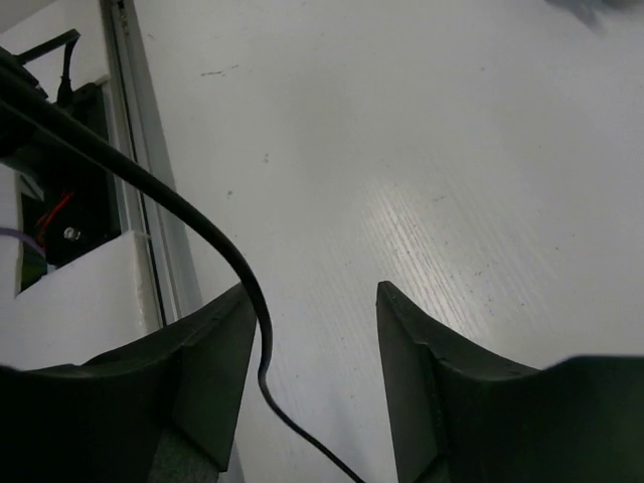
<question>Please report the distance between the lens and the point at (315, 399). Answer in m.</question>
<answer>0.238 m</answer>
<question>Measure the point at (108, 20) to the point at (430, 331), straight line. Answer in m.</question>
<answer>0.557 m</answer>
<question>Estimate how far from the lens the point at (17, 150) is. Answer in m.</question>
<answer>0.316 m</answer>
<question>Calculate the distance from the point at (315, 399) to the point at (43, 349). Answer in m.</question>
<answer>0.227 m</answer>
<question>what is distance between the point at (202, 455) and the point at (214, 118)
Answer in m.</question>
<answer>0.320 m</answer>
